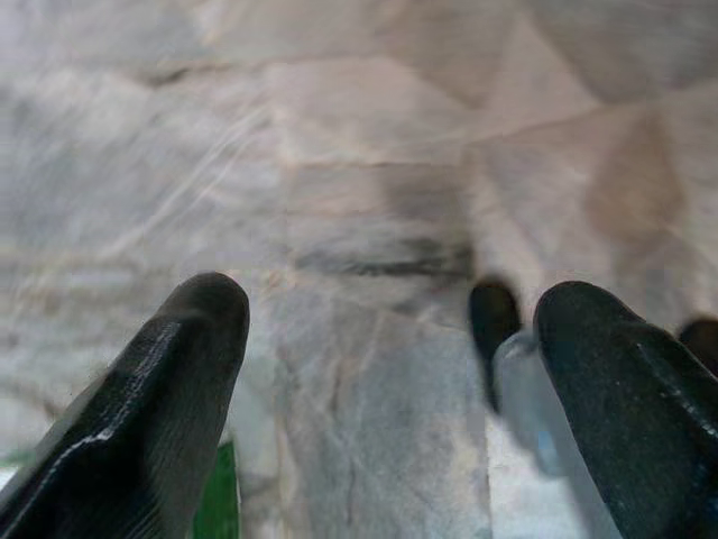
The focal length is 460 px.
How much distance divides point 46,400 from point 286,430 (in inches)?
17.17

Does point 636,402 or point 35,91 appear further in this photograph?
point 35,91

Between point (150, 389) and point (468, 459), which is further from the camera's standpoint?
point (468, 459)

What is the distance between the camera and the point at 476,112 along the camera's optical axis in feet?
2.131

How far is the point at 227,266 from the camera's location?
2.339 feet

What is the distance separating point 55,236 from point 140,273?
0.562 feet

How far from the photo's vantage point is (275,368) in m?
0.706

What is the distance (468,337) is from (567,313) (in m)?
0.581

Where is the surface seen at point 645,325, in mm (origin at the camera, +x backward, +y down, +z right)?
(-76, 9, 47)

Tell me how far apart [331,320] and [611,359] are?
623 millimetres

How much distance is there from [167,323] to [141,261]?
74.3 cm

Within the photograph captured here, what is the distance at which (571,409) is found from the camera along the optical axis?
86 millimetres

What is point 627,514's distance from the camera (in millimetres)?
70

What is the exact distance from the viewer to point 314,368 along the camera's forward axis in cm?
69.5

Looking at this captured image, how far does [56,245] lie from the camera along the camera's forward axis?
0.766 meters

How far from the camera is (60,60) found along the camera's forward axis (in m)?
0.782

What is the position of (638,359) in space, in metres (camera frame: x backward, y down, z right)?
(-0.069, 0.014, 0.042)

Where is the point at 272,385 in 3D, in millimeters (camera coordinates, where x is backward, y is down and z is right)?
(-708, 180, -140)

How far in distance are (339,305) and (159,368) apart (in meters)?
0.623

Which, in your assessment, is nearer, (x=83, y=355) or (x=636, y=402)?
(x=636, y=402)

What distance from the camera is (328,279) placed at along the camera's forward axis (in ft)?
2.253
